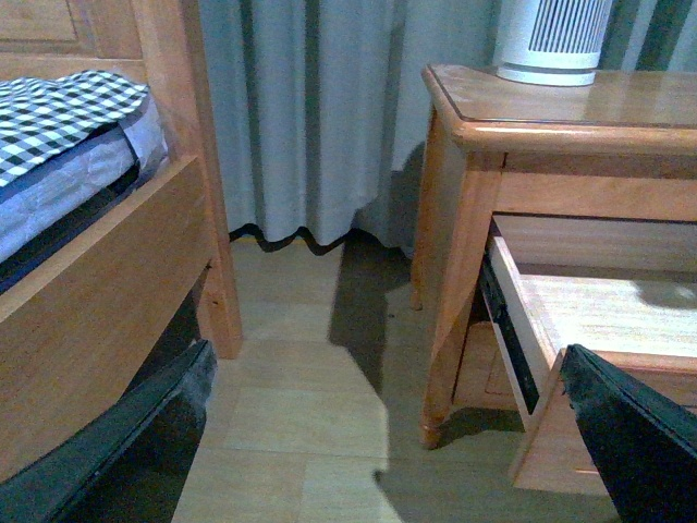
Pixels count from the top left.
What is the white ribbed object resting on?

It is on top of the wooden cabinet.

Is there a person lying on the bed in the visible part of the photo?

No, nobody is visible.

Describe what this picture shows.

A robot gripper's dark fingers reach into a bedroom scene with a wooden bed on the left, a blue-grey curtain behind, and a wooden cabinet with an open drawer on the right.

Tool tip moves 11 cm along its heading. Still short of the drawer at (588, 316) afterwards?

yep

